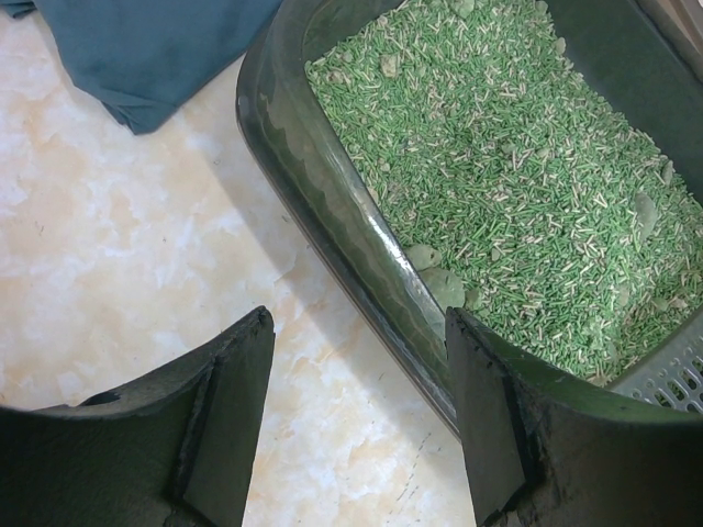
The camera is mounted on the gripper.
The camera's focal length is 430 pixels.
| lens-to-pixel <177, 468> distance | 7.1 cm |
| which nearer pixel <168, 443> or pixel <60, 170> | pixel <168, 443> |
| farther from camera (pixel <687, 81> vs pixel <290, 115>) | pixel <687, 81> |
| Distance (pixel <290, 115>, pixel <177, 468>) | 16.4 cm |
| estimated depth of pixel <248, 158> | 29.7 cm |
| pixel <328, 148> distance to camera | 19.6 cm |
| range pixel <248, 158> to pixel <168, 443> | 25.4 cm |
